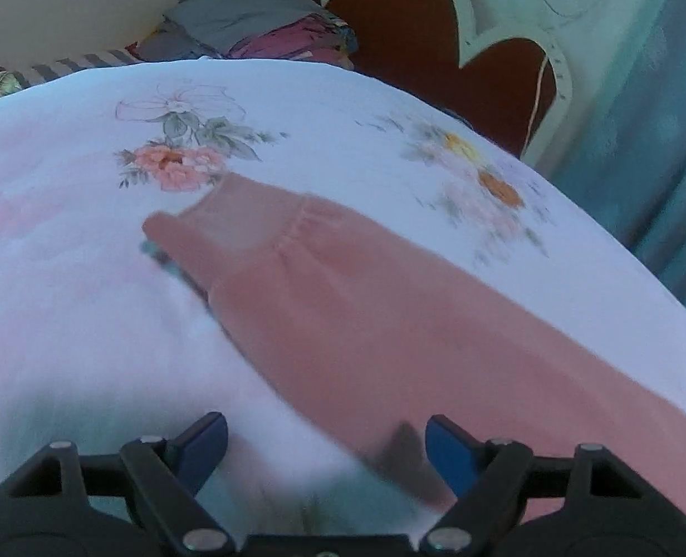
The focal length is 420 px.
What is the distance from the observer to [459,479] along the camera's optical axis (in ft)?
0.36

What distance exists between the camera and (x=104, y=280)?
6.58 inches

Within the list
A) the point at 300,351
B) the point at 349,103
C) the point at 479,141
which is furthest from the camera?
the point at 479,141

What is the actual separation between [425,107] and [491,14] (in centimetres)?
98.6

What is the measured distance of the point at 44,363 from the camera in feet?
0.43

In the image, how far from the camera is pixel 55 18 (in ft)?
3.44

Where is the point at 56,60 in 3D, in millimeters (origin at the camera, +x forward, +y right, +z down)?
(1167, -1093, -895)

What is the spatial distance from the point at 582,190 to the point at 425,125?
36.87 inches

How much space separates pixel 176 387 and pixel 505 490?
0.12 meters

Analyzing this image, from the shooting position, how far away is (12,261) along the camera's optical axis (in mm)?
155

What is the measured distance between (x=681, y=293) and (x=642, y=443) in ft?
3.94

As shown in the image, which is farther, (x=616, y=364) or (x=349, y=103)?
(x=349, y=103)

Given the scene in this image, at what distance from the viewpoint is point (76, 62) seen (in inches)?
45.33

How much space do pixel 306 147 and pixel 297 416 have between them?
22.7 cm

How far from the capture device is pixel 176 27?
122.0 cm

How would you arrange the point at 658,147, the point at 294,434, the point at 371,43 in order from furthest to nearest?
1. the point at 371,43
2. the point at 658,147
3. the point at 294,434

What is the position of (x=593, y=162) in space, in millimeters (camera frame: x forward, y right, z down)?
(1078, 770, -376)

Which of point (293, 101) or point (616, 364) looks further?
point (293, 101)

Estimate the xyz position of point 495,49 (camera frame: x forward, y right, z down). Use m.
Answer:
(1.164, 0.504, -0.773)

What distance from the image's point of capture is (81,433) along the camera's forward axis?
0.12 meters

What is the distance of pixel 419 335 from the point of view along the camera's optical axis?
0.681 feet

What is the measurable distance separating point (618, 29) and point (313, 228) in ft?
4.47

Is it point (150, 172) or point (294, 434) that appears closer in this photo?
point (294, 434)
